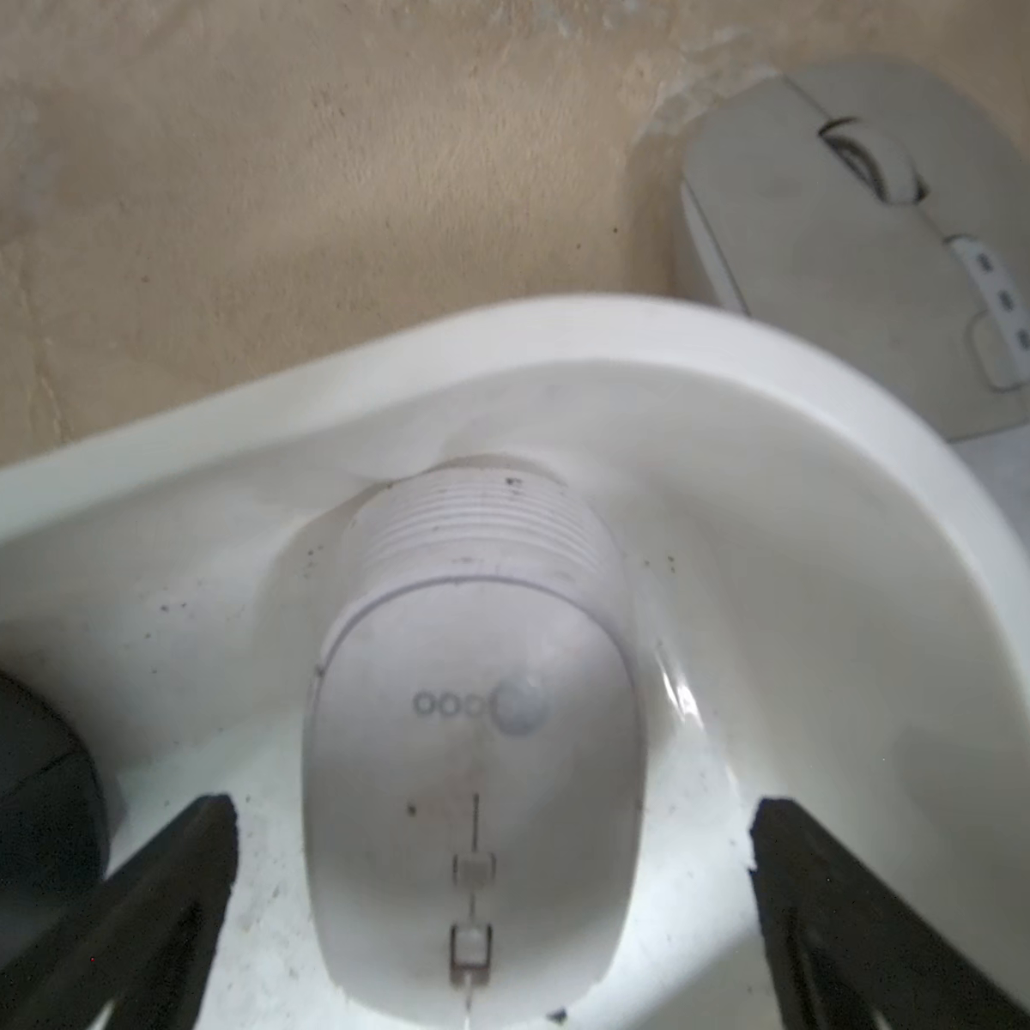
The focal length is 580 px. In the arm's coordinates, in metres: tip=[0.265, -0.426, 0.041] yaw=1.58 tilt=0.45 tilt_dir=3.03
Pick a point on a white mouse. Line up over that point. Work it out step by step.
White mouse: pixel (873, 227)
Spot straight below the gripper: (504, 826)
Gap right in the picture: about 0.057 m
Gap up in the picture: about 0.089 m
Picture right, in the arm's axes = (cos(yaw), sin(yaw)) = (cos(1.58), sin(1.58)) = (-0.009, 1.000)
Picture up, in the arm's axes = (-sin(yaw), cos(yaw)) = (-1.000, -0.009)
Move = gap right * picture right + gap up * picture up = 0.057 * (-0.009, 1.000) + 0.089 * (-1.000, -0.009) = (-0.090, 0.056) m
New position = tip + move = (0.265, -0.426) + (-0.090, 0.056) = (0.175, -0.370) m
Distance to move = sqrt((-0.090)^2 + 0.056^2) = 0.106 m
Already lined up (within 0.02 m)? 0.106 >= 0.02, so no
